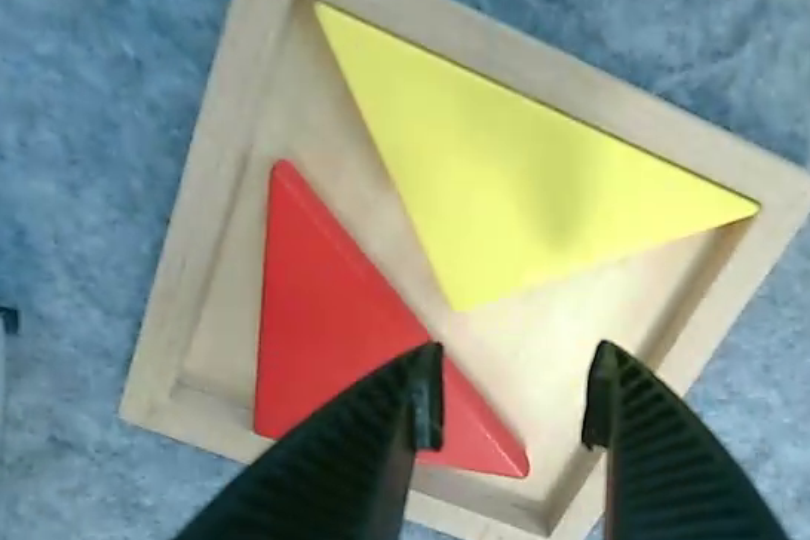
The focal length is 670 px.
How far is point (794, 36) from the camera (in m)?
0.133
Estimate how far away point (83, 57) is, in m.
0.136
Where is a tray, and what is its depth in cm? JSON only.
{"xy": [217, 180], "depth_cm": 13.7}
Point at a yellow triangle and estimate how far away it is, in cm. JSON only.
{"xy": [506, 180], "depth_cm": 13.4}
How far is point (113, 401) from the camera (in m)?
0.169
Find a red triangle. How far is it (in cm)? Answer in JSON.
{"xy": [327, 312], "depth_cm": 14.7}
